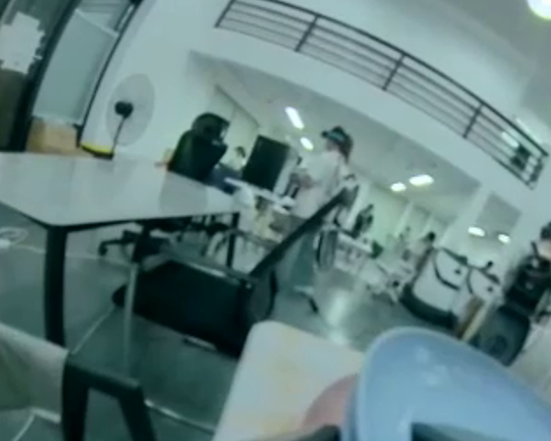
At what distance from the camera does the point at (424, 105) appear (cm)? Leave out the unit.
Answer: 378
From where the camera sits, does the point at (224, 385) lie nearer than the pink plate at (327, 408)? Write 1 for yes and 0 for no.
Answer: 0
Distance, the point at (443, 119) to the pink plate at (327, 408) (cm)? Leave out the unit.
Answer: 475
